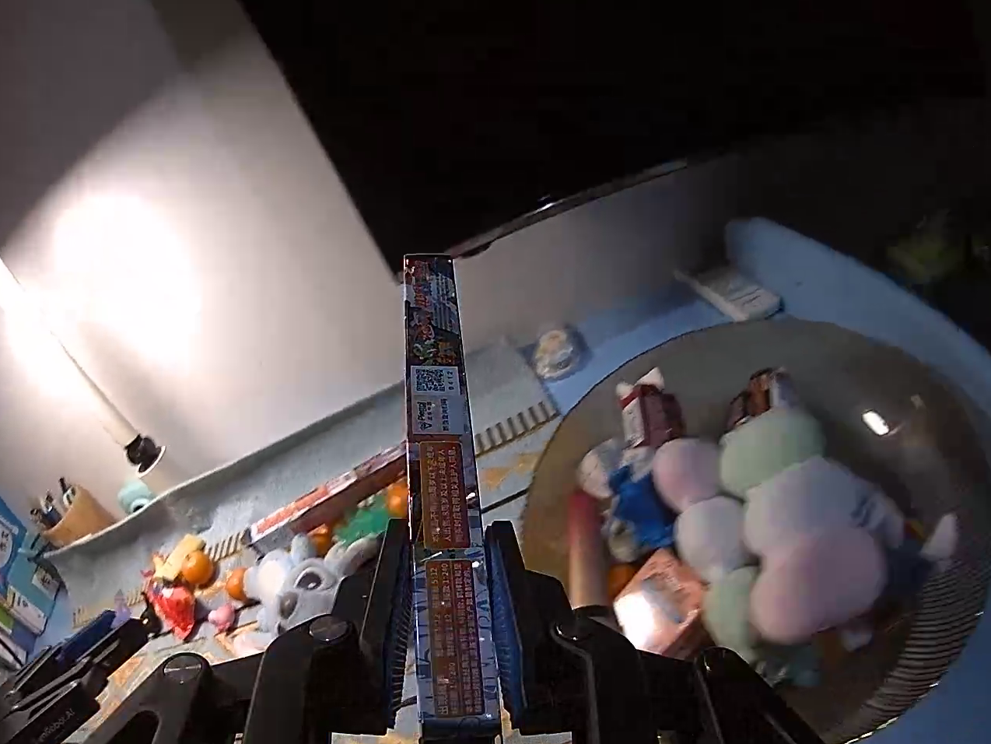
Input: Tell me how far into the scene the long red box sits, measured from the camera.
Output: Approximately 12.2 cm
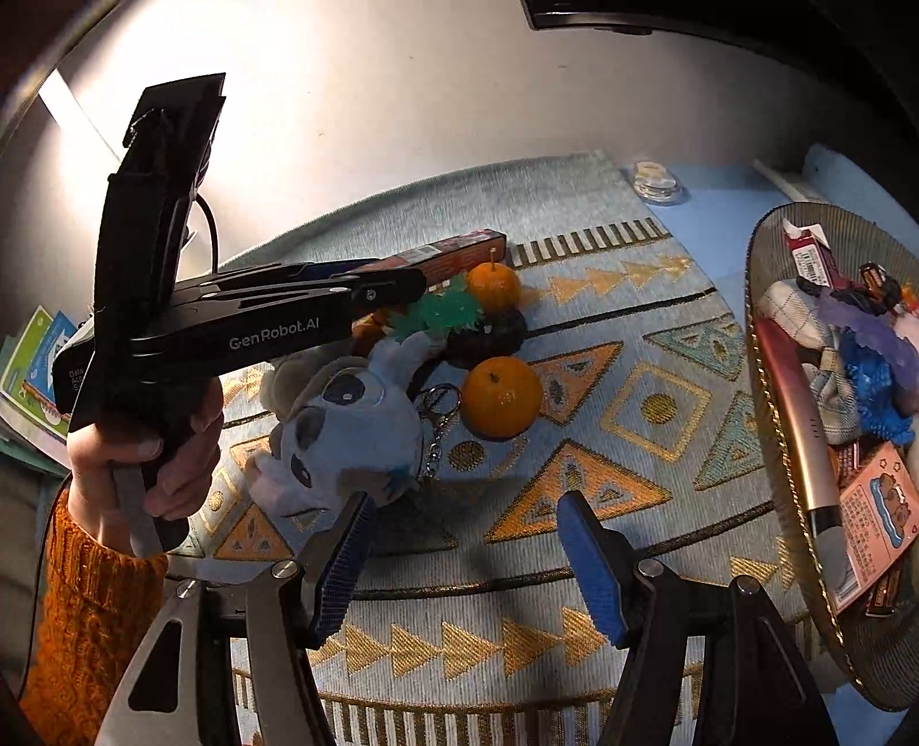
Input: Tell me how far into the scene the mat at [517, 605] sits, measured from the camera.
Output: Approximately 13.4 cm
